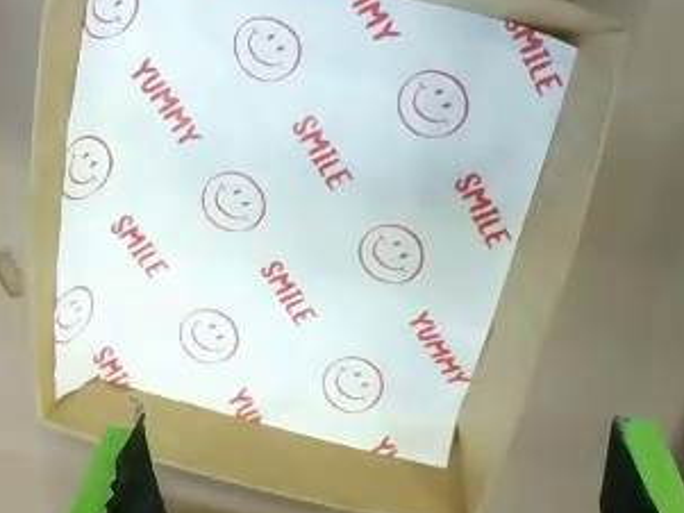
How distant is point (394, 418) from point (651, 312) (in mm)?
82

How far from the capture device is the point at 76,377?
24.3 centimetres

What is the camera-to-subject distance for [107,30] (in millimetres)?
204

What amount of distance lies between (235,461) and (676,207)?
145 mm

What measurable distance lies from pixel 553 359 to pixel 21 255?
0.165m

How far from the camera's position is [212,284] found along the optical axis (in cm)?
23.8

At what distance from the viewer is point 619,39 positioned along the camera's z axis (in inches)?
7.10

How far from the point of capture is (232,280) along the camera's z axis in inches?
9.31

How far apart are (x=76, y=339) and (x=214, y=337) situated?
0.137 feet

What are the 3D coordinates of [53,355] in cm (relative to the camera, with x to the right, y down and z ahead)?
(-8.5, 3.0, 23.2)

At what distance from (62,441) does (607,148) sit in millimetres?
204

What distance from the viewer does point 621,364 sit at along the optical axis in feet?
0.751

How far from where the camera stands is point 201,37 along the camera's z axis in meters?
0.208

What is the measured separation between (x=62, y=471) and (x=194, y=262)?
10.7 cm

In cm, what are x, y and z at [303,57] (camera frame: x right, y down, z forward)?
(-1.0, -5.1, 20.6)

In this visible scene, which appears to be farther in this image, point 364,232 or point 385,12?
point 364,232

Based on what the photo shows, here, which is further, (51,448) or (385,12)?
(51,448)

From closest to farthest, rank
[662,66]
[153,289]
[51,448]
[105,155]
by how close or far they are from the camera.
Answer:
1. [662,66]
2. [105,155]
3. [153,289]
4. [51,448]

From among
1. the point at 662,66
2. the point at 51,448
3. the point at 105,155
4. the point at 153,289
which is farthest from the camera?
the point at 51,448

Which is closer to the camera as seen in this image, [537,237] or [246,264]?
[537,237]

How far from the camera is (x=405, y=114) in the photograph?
209 millimetres

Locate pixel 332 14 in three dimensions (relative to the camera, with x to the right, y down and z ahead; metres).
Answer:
(-0.002, -0.060, 0.200)

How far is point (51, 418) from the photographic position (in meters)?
0.234
